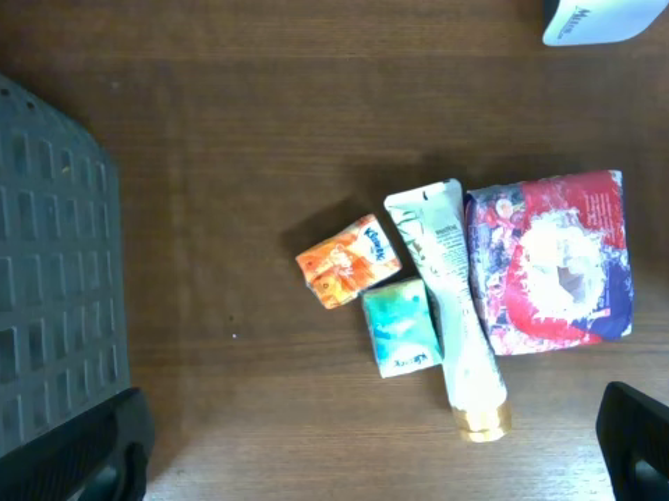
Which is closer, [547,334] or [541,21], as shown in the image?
[547,334]

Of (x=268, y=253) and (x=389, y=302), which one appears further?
(x=268, y=253)

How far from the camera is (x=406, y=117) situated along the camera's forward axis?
395 millimetres

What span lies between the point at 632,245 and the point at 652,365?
0.368 feet

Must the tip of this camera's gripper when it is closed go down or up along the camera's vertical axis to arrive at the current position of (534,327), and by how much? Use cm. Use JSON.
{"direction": "down", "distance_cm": 2.6}

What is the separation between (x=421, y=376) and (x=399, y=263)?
0.352 ft

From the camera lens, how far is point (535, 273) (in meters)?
0.333

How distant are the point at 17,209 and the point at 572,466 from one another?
468 mm

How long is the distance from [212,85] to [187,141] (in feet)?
0.175

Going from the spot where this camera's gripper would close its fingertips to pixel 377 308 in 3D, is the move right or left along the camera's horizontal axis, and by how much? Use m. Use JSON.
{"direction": "right", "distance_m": 0.027}

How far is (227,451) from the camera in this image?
411 mm

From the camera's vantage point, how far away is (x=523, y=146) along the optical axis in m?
0.389

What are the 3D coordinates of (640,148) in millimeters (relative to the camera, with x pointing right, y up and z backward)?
(276, 93, -381)

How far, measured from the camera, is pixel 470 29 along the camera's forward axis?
39.0 centimetres

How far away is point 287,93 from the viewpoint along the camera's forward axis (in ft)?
1.317

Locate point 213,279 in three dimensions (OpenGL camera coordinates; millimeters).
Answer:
(-104, -25, -408)

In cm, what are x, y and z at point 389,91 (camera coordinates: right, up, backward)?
(4.9, 14.1, -39.6)

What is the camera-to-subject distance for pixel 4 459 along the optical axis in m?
0.070

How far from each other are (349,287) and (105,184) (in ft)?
0.705

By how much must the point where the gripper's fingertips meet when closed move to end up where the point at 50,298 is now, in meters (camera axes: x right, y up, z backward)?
(-0.182, 0.004, -0.200)

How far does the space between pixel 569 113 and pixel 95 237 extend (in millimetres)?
408

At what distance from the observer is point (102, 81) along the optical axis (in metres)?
0.411

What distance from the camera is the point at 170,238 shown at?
1.345 ft

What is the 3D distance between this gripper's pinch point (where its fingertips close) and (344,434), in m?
0.336

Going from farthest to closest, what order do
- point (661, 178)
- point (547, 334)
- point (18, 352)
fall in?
point (661, 178) > point (547, 334) > point (18, 352)

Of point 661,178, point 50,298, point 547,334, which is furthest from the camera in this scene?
point 661,178
